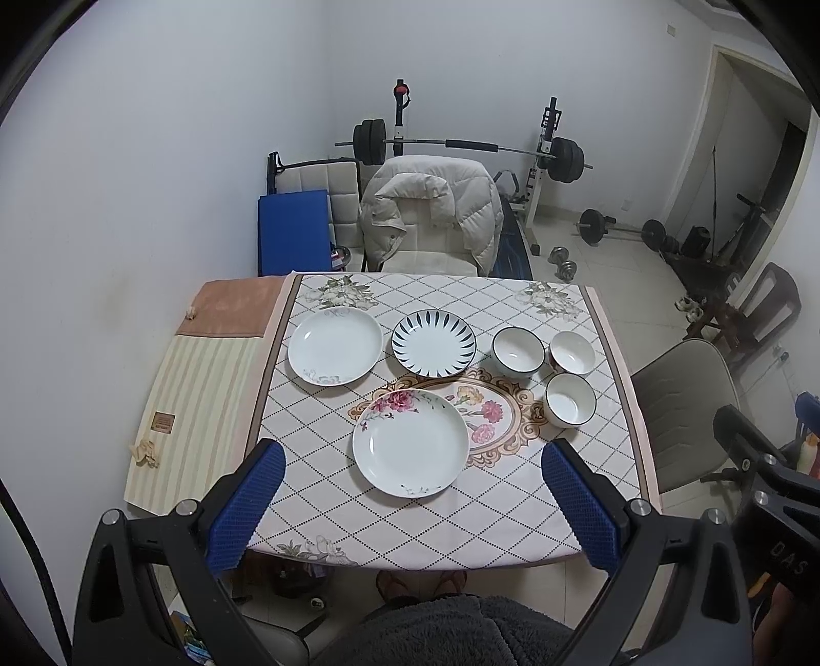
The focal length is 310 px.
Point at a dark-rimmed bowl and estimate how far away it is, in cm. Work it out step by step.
Location: (518, 351)
Endpoints: (493, 337), (539, 368)
Span in pixels = sqrt((539 - 493)^2 + (368 - 337)^2) = 55 px
Physical span: about 12.0 cm
Depth = focal length * physical span / span in pixels = 310 * 12.0 / 55 = 67.6 cm
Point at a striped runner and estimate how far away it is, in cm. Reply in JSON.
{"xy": [195, 410], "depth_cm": 56.7}
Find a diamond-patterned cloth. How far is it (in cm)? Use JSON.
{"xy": [328, 492], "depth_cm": 48.7}
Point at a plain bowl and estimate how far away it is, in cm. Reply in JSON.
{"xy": [572, 352], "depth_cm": 65.8}
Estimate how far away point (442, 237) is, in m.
1.265
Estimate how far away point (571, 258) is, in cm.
196.6
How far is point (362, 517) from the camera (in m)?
0.464
